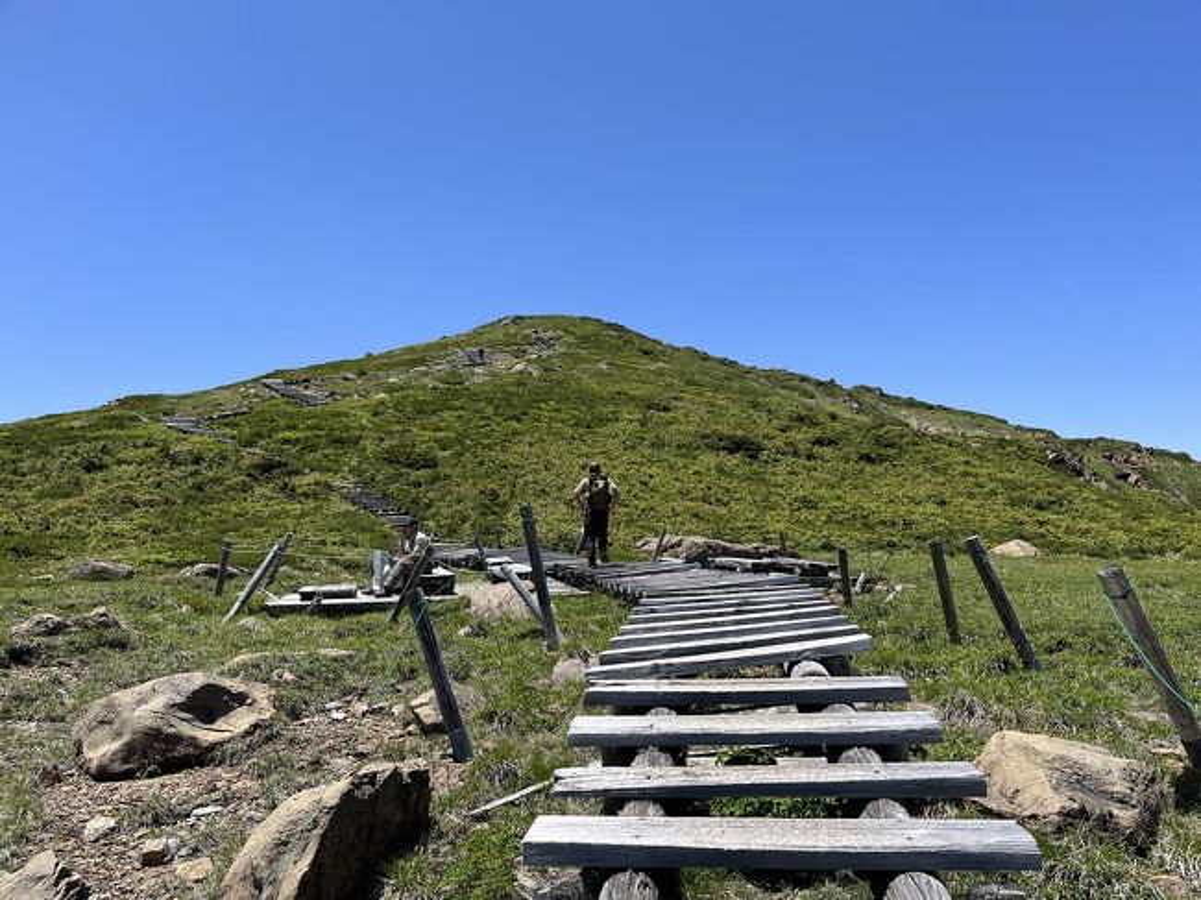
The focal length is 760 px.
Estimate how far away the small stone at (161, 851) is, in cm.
636.7
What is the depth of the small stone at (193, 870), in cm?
616.0
